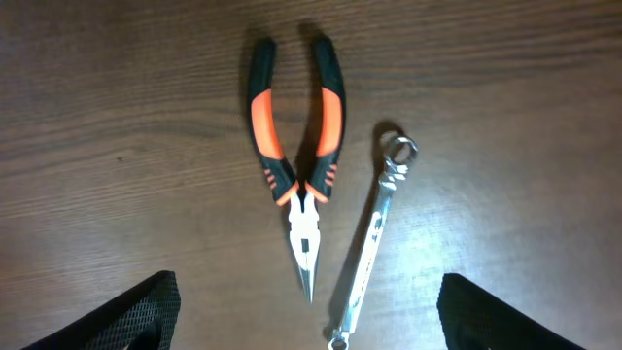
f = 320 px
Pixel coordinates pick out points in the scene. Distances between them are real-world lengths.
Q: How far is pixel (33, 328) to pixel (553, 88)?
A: Roughly 38.5 cm
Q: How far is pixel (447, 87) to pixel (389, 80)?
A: Roughly 3.5 cm
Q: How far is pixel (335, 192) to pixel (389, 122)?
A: Roughly 5.4 cm
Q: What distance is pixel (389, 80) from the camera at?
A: Roughly 18.3 cm
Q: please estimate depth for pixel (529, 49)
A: Roughly 17.9 cm
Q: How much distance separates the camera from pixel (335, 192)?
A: Roughly 20.2 cm
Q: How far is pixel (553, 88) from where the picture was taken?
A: Roughly 18.6 cm
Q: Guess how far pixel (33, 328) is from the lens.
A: Roughly 22.8 cm
